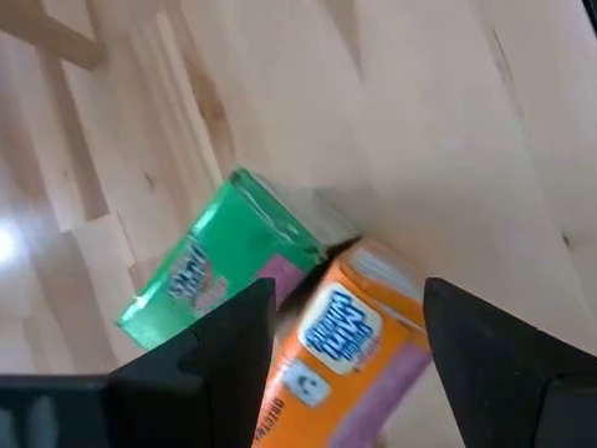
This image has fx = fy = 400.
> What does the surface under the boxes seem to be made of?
Light-coloured wood.
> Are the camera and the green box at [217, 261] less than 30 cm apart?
yes
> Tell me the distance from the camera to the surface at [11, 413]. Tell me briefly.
I'd estimate 3.6 cm.
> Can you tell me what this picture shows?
Two small boxes, one green and one orange, sit on a pale wooden surface, with the dark fingers of a gripper reaching in at the bottom.
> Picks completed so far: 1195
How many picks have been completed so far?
1195 picks.
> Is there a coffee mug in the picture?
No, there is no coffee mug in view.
